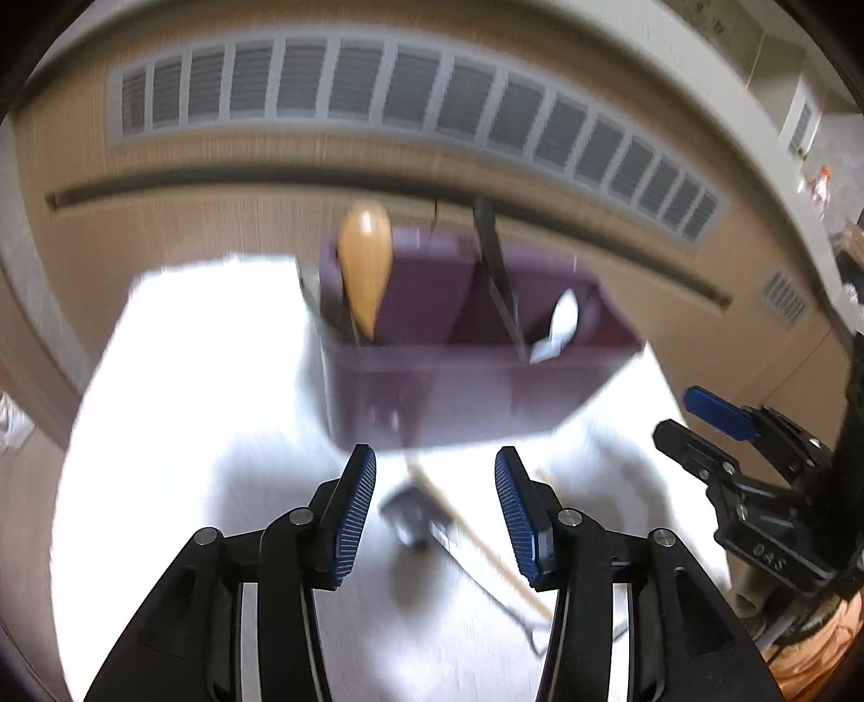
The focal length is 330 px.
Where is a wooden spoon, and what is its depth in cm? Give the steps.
Pixel: (364, 270)
Endpoints: (341, 271), (390, 271)
Size in the image = 390 - 341 = 49 px
Physical size: about 2.3 cm
Depth = focal length * physical size / size in the image = 330 * 2.3 / 49 = 15.5 cm
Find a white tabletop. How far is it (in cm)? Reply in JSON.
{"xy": [162, 432], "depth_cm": 16.7}
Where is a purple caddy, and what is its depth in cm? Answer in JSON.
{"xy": [458, 400], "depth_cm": 16.0}
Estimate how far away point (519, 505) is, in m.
0.08
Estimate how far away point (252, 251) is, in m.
0.25
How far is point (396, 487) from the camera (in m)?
0.20
